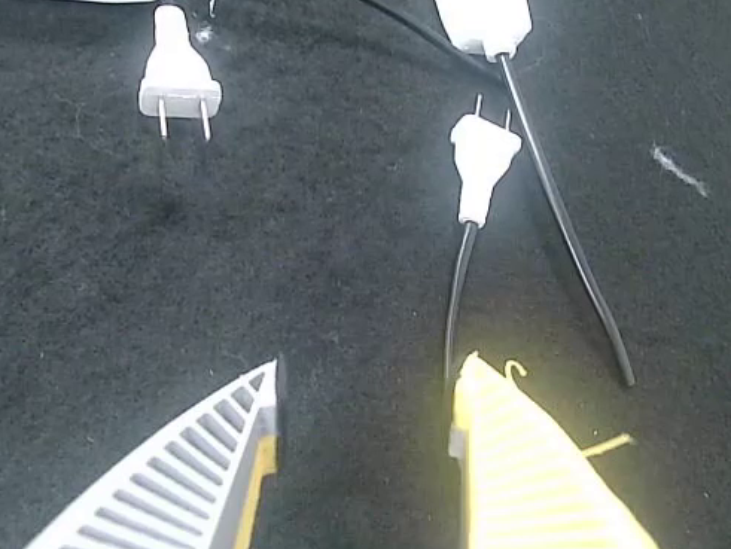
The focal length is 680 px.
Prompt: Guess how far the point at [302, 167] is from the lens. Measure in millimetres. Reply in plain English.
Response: The camera is separated from the point at [302, 167] by 217 millimetres.

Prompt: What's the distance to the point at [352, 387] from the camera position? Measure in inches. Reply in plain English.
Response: Measured from the camera, the point at [352, 387] is 7.6 inches away.

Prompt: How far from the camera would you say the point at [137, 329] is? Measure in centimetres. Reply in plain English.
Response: From the lens, the point at [137, 329] is about 17.9 centimetres away.

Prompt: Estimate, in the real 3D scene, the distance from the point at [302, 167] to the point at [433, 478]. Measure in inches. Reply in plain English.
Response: The real-world distance between the point at [302, 167] and the point at [433, 478] is approximately 4.1 inches.

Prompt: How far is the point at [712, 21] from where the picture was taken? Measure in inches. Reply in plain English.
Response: From where the picture was taken, the point at [712, 21] is about 13.1 inches away.

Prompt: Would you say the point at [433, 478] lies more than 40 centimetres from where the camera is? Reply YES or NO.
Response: NO

